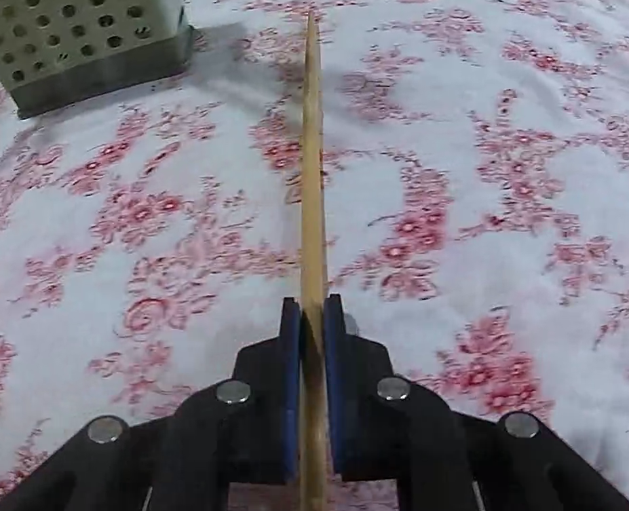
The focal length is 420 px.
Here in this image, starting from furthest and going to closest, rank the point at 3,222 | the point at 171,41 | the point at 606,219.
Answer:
1. the point at 171,41
2. the point at 3,222
3. the point at 606,219

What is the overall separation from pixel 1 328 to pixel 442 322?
0.177 metres

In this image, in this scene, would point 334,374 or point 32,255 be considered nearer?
point 334,374

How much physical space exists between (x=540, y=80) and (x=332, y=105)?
0.120m

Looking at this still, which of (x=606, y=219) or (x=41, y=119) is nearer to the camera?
(x=606, y=219)

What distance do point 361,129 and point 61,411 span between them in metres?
0.170

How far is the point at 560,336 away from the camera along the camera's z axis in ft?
0.402

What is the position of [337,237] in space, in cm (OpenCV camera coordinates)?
(0.8, -0.7, 15.2)

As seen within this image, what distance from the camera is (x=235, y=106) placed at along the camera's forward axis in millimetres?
197

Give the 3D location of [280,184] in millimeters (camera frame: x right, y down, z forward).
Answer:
(-14, -29, 167)

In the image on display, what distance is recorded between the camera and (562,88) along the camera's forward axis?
0.619ft

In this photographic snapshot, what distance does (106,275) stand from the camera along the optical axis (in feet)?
0.496

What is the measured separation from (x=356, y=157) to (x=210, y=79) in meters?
0.102

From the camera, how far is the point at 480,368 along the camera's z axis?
0.122 metres

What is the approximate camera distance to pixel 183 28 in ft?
0.706

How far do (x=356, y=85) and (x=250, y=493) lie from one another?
0.605 ft

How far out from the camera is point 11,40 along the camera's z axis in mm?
170

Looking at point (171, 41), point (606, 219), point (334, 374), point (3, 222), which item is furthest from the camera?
point (171, 41)

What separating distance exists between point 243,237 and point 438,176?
0.081 meters

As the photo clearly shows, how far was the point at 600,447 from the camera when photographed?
3.99 inches

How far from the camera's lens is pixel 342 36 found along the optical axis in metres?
0.224

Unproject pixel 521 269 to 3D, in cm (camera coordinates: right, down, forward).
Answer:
(7.4, 0.6, 13.7)

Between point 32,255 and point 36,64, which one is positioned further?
point 36,64
